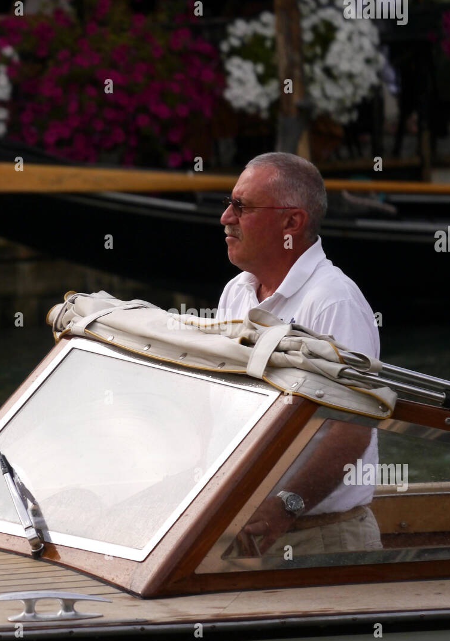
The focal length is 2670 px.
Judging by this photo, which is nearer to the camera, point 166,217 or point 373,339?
point 373,339

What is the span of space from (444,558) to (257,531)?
20.0 inches

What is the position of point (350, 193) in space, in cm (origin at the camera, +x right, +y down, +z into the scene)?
(84, -86, 1800)

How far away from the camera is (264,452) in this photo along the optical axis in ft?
15.1

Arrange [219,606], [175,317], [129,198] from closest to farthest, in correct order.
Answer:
[219,606]
[175,317]
[129,198]

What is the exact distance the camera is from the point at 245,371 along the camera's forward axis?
15.8 ft

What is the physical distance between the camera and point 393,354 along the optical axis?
16916 millimetres

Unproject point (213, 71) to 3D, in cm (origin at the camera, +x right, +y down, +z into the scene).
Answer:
(-8, -166, 1780)

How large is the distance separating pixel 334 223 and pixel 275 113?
1222 mm

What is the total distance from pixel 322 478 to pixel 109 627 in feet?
2.02

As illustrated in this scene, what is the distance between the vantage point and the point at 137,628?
425 centimetres

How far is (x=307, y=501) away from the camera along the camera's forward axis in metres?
4.69

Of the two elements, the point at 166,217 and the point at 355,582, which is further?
the point at 166,217

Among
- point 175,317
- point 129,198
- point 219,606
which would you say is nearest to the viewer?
point 219,606

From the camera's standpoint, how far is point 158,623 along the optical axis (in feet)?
14.0

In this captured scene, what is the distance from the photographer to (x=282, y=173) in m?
5.72

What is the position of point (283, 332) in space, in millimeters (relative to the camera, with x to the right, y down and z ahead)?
(105, 22, 4790)

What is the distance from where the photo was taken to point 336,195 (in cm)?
1777

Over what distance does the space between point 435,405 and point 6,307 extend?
14.0 metres

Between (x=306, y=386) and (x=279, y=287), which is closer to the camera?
(x=306, y=386)

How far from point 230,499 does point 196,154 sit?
46.0 ft

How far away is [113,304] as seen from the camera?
5.82 meters

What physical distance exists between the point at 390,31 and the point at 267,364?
1568cm
